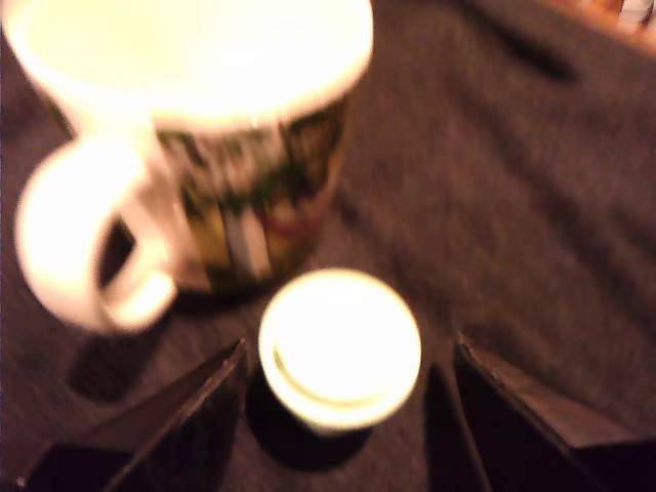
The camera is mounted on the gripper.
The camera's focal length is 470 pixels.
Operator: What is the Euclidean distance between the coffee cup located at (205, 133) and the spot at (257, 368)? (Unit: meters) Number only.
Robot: 0.076
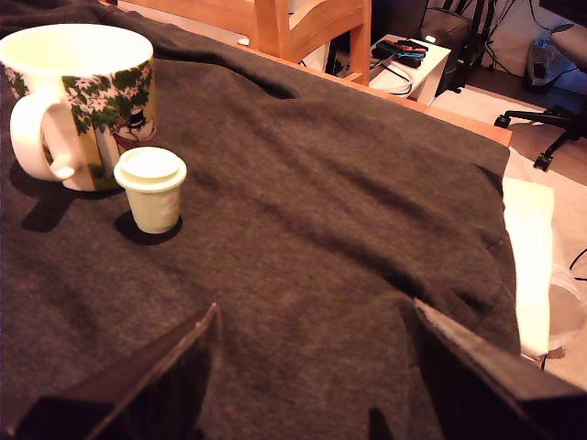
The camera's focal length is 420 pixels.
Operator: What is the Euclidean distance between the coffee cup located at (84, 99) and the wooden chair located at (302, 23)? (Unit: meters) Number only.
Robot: 0.435
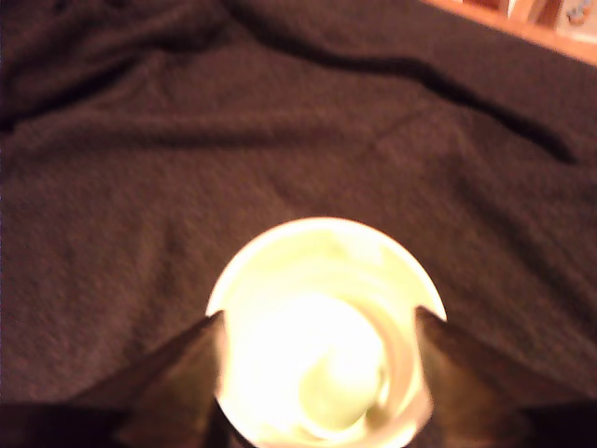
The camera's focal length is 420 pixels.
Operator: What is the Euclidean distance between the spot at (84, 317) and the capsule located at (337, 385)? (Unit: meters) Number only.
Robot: 0.157
